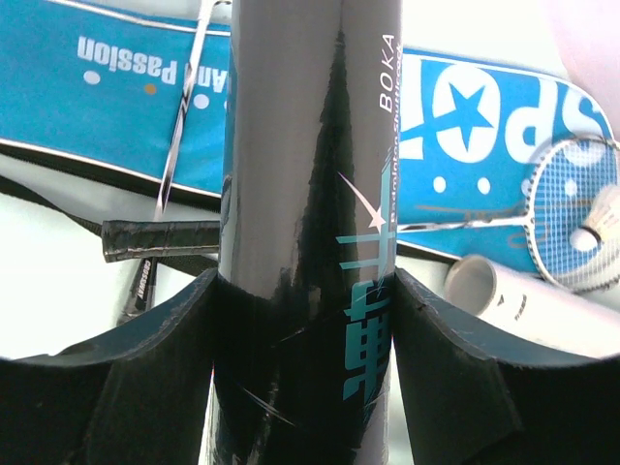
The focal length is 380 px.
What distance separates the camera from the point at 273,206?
0.114 metres

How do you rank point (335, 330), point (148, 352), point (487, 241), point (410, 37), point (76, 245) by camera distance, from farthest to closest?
point (487, 241) → point (410, 37) → point (76, 245) → point (335, 330) → point (148, 352)

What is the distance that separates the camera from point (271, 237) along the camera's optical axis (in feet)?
0.375

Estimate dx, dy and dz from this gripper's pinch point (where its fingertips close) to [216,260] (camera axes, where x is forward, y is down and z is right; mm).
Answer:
(166, 3, -79)

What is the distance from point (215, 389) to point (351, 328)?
5.1 centimetres

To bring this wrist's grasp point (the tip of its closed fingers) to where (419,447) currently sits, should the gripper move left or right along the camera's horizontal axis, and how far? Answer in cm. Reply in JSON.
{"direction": "right", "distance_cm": 3.2}

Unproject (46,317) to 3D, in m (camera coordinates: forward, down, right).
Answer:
(0.272, 0.059, -0.194)

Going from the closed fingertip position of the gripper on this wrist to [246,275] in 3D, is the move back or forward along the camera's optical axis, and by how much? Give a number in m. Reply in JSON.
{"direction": "back", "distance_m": 0.032}

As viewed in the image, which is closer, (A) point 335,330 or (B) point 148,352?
(B) point 148,352

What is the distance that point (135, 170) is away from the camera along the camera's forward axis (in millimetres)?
282

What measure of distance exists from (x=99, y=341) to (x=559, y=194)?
1.649 feet

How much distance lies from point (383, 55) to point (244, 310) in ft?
0.304

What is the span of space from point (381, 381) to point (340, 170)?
0.071 m

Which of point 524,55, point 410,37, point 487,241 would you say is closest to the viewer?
point 410,37

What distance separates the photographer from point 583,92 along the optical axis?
46.1 cm

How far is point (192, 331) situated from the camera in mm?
100

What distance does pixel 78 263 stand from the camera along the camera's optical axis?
27.9 cm

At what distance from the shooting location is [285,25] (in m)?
0.114

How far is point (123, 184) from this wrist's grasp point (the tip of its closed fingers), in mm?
203

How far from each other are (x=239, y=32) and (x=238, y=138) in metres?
0.035

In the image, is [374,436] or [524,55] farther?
[524,55]

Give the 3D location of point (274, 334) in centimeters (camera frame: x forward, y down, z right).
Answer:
(11.3, 3.0, -1.2)

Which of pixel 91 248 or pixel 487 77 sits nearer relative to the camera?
pixel 91 248

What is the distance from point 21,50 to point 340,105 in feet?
0.846

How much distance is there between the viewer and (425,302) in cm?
10.8

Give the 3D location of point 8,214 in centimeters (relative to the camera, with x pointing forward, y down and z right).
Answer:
(26.2, -1.5, -21.4)

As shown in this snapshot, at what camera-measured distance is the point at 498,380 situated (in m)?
0.060
